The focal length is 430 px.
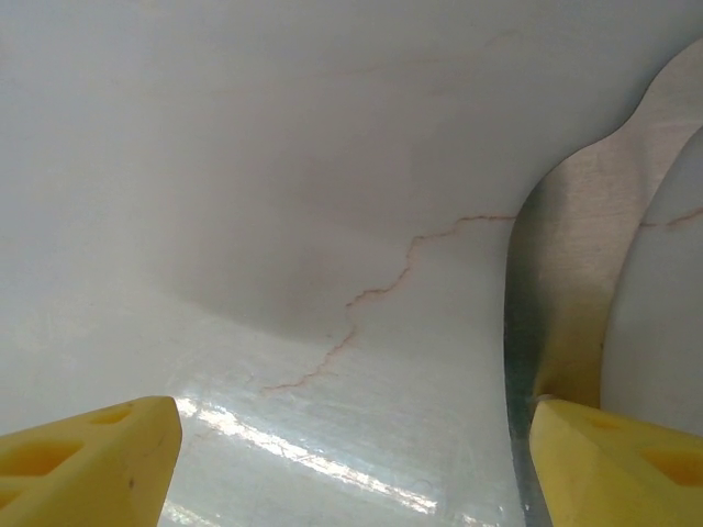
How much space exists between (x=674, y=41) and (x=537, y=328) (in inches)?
2.30

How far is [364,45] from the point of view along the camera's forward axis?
8.9 cm

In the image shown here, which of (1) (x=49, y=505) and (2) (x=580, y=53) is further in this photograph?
(2) (x=580, y=53)

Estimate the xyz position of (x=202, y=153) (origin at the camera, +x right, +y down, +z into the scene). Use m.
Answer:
(-0.035, -0.027, 0.104)

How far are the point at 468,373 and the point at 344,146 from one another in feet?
0.19

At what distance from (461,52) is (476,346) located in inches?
2.43

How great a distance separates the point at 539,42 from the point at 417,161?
0.03 metres

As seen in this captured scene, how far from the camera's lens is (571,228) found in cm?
8.6

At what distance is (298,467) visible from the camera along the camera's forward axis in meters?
0.12

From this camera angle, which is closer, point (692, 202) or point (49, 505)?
point (49, 505)

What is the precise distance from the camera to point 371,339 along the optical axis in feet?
0.34

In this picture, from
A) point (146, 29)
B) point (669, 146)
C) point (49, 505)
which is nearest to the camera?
point (49, 505)

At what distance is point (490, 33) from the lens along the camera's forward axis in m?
0.08

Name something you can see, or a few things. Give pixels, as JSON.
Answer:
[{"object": "grey band", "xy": [522, 329]}]

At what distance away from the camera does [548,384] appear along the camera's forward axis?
94mm

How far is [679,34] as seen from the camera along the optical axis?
7.5 centimetres

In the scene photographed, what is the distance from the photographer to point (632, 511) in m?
0.06

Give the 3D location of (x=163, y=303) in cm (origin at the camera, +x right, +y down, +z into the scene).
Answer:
(-5.0, 1.1, 11.6)
